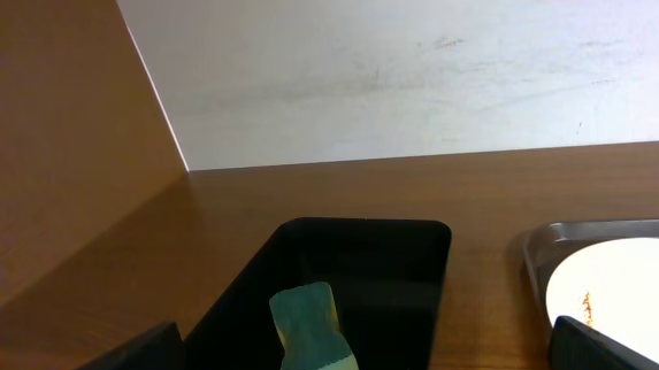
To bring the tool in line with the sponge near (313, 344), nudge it left.
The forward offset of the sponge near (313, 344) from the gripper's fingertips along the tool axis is 133 millimetres.
